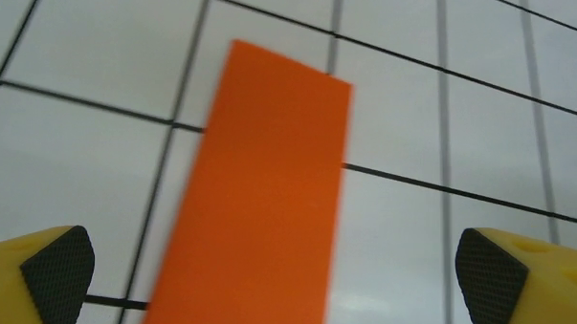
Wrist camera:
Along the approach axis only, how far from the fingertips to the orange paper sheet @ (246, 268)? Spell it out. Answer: eight centimetres
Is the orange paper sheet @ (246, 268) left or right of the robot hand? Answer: left
